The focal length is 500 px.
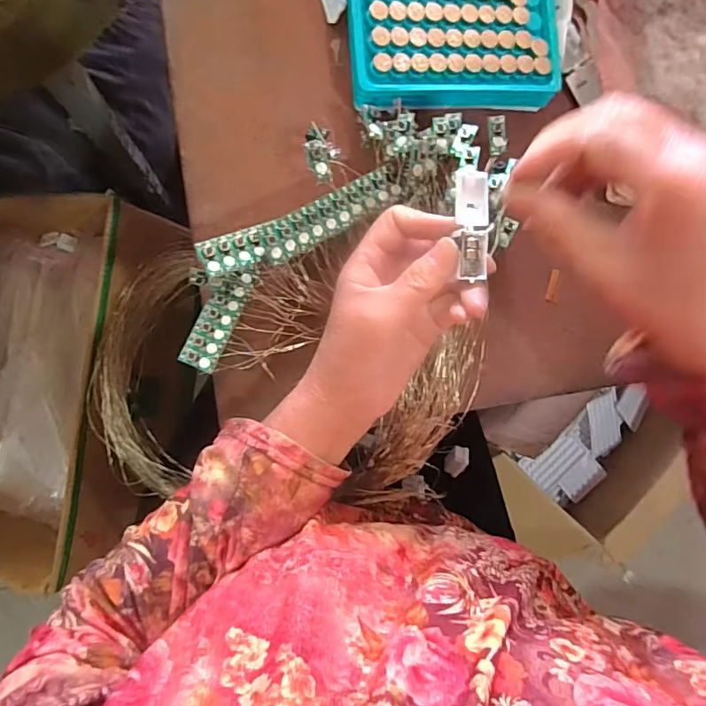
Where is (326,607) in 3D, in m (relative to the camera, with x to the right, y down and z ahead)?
(-0.013, 0.119, 0.237)

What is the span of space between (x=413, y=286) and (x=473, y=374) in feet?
0.32

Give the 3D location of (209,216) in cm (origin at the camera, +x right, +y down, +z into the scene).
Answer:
(-9.2, -8.8, 31.8)

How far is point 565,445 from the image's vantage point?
3.605 ft

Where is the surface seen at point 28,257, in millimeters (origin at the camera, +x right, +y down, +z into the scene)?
(-464, -137, 703)

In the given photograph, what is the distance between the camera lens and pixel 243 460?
11.05 inches

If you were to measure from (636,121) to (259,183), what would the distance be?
212 mm

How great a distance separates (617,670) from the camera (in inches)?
9.25

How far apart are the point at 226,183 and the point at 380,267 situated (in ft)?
0.40

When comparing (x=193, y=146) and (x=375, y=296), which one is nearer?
(x=375, y=296)

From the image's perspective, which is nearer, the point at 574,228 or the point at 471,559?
the point at 574,228

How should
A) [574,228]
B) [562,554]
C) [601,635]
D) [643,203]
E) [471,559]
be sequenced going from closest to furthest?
[643,203] → [574,228] → [601,635] → [471,559] → [562,554]

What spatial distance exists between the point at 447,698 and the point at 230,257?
0.23 metres

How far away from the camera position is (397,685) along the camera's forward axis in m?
0.20

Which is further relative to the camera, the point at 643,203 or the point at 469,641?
the point at 469,641

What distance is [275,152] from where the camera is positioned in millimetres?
321

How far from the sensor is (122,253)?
0.53 m

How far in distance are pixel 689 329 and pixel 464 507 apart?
40.3 cm

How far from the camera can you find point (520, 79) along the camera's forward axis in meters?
0.32

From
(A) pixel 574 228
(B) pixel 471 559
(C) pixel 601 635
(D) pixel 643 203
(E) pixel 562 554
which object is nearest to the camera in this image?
(D) pixel 643 203

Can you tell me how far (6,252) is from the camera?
2.240ft

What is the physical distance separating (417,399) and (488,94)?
204 millimetres

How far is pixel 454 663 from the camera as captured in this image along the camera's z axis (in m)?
0.22
